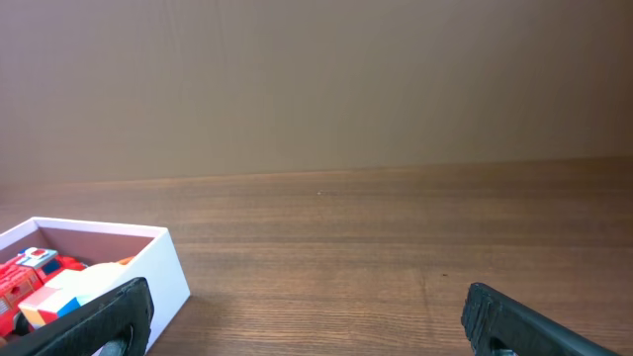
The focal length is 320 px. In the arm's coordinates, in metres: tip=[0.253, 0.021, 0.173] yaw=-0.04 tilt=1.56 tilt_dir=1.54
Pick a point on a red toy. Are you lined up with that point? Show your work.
Red toy: pixel (30, 270)
Where the gripper would land if it went straight down: below the image
Gap right in the image ≈ -0.297 m
Gap up in the image ≈ 0.172 m
Image right, in the arm's axes = (cos(yaw), sin(yaw)) = (cos(-0.04), sin(-0.04)) = (0.999, -0.040)
Image up, in the arm's axes = (-sin(yaw), cos(yaw)) = (0.040, 0.999)
Move = gap right · image right + gap up · image up = -0.297 · (0.999, -0.040) + 0.172 · (0.040, 0.999) = (-0.290, 0.184) m
New position = tip + move = (0.253, 0.021) + (-0.290, 0.184) = (-0.037, 0.205) m
Length of the move = √((-0.290)² + 0.184²) = 0.343 m
Lined up (within 0.02 m)? 0.343 ≥ 0.02, so no
